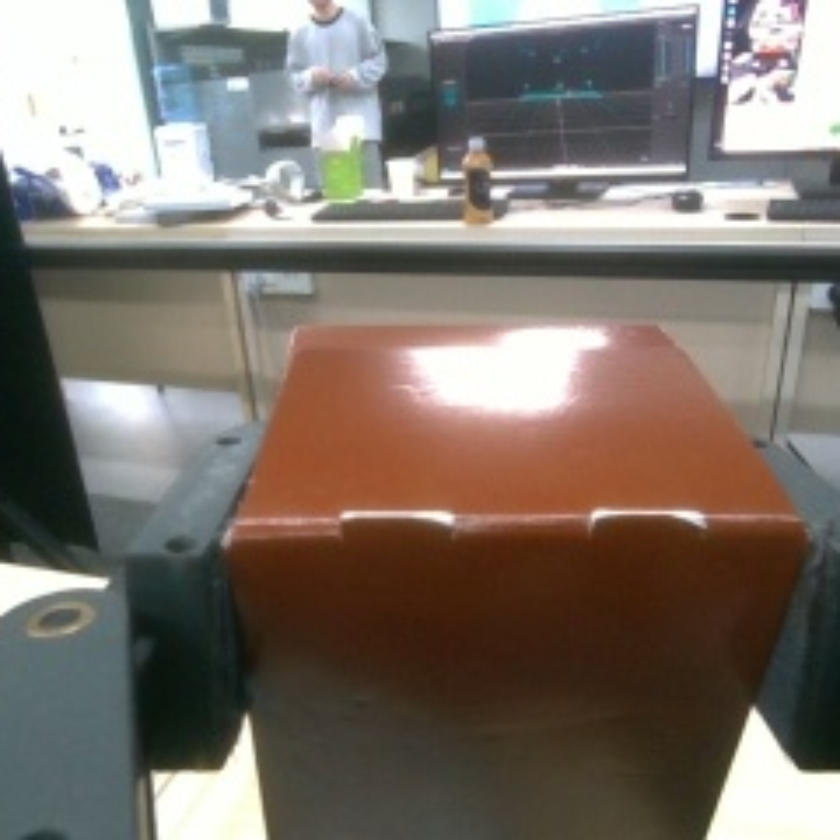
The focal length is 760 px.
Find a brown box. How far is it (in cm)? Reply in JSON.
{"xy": [519, 533], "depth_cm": 6.9}
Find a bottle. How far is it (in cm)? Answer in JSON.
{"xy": [477, 159], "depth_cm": 146.6}
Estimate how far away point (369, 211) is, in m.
1.652
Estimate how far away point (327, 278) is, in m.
1.656
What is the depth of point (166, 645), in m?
0.071
